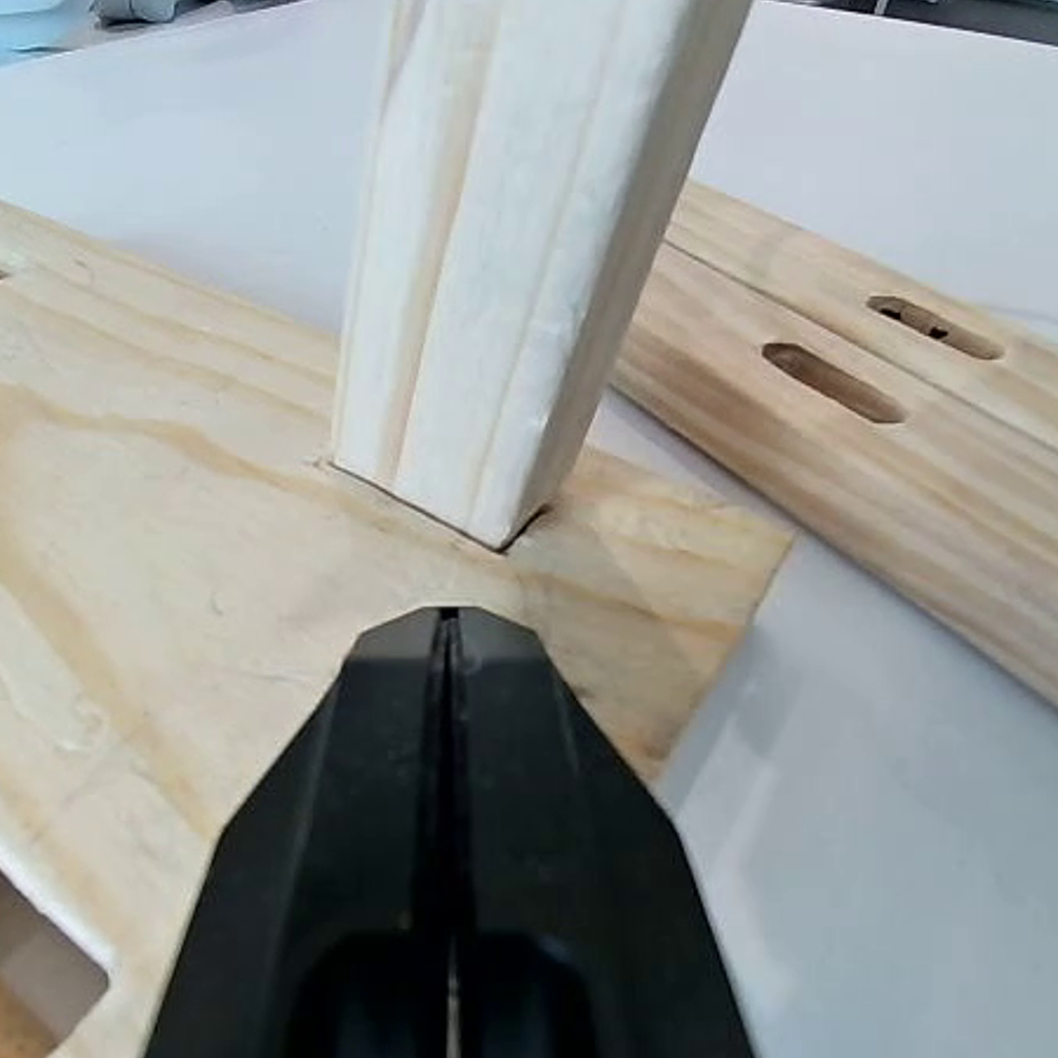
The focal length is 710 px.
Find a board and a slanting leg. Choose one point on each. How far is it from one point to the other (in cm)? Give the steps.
Board: at (31, 565), depth ≈ 11.1 cm
Slanting leg: at (548, 90), depth ≈ 9.2 cm
Gap in the image plane ≈ 9.9 cm
Depth gap = 11.1 − 9.2 = 1.9 cm
Total distance = √(gap in the image plane² + depth gap²) = √(9.9² + 1.9²) = 10.1 cm
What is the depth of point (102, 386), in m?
0.140
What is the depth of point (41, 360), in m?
0.145
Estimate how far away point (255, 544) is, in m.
0.116
